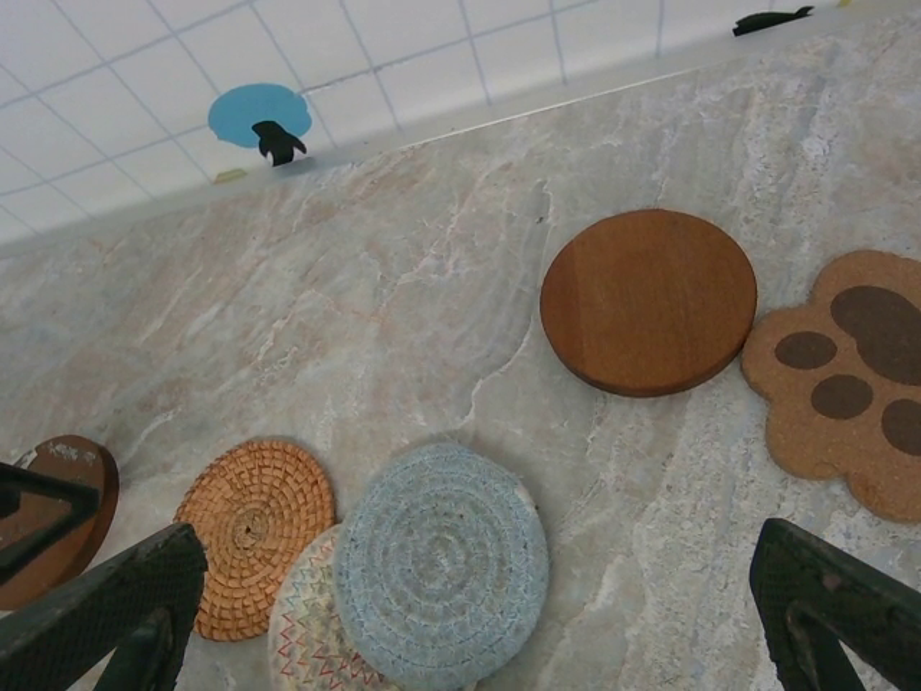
The vertical direction in the image that takes the gripper away from the zigzag coaster at (321, 637) is up.
For the round wooden coaster at (648, 300) to get to the paw-shaped cork coaster at (848, 377), it must be dragged across the image to the right.
With respect to the zigzag coaster at (321, 637), the fingertips show up on the right side of the frame.
In this photo, the way the blue-grey woven coaster at (442, 562) must go, left or right, to reach the paw-shaped cork coaster at (848, 377) is right.
Vertical direction in the photo, the zigzag coaster at (321, 637) to the round wooden coaster at (648, 300): up.
